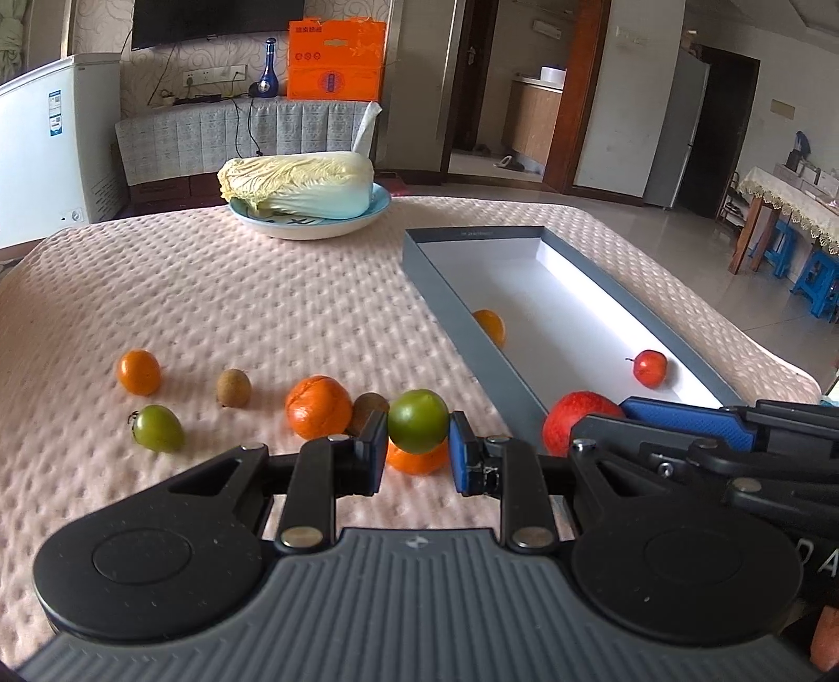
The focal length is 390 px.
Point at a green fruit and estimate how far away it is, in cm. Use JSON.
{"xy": [418, 420], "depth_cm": 14.4}
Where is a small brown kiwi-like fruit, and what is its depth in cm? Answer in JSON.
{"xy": [234, 384], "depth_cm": 22.1}
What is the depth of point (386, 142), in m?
2.001
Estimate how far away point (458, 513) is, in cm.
19.1
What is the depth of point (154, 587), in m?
0.040
